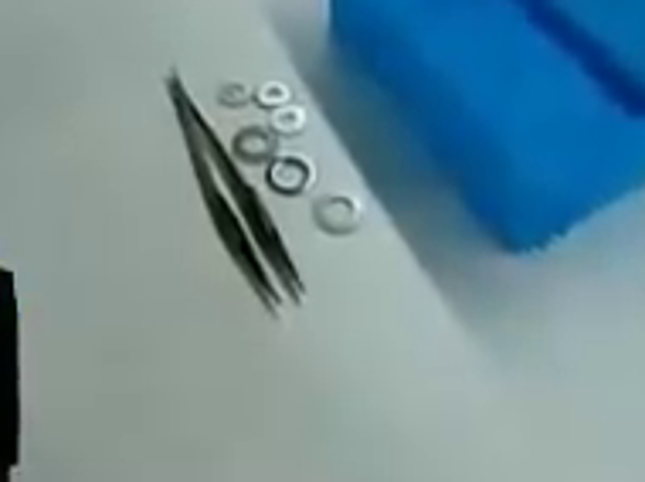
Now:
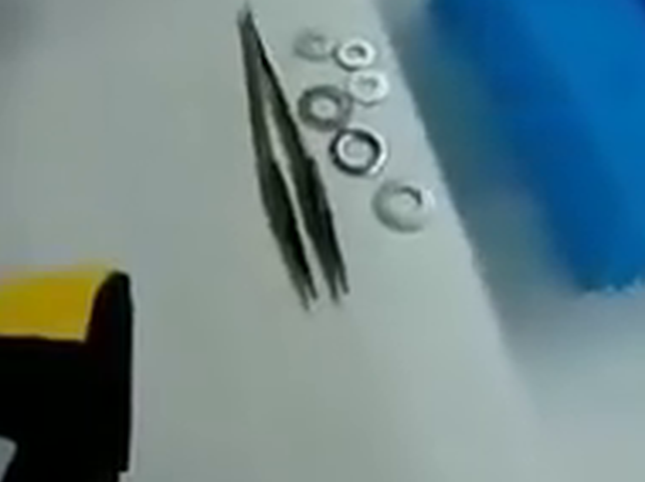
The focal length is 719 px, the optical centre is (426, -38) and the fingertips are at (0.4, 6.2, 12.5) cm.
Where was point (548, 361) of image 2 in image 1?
[488, 327]
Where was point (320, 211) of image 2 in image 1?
[267, 230]
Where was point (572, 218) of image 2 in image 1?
[488, 199]
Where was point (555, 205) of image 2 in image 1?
[470, 190]
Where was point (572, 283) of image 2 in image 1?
[497, 254]
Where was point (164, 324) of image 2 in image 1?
[150, 348]
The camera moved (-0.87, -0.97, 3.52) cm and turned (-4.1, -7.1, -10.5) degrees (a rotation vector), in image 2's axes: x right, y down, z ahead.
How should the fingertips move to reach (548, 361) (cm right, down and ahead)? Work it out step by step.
Same point in image 1: (488, 327)
Lens distortion: too large to triangulate
Estimated depth ≈ 19.1 cm
Right of the camera ≈ 3.7 cm
Down from the camera ≈ 12.1 cm
From the fingertips = (right, down, depth) − fingertips = (3.7, 12.1, 19.1) − (0.4, 6.2, 12.5) = (3.3, 5.9, 6.6) cm
Would the fingertips close on that exact spot? no
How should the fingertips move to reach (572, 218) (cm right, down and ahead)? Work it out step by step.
Same point in image 1: (488, 199)
Lens distortion: too large to triangulate
Estimated depth ≈ 21.3 cm
Right of the camera ≈ 4.6 cm
Down from the camera ≈ 8.1 cm
From the fingertips = (right, down, depth) − fingertips = (4.6, 8.1, 21.3) − (0.4, 6.2, 12.5) = (4.2, 1.9, 8.8) cm
Would the fingertips close on that exact spot? no
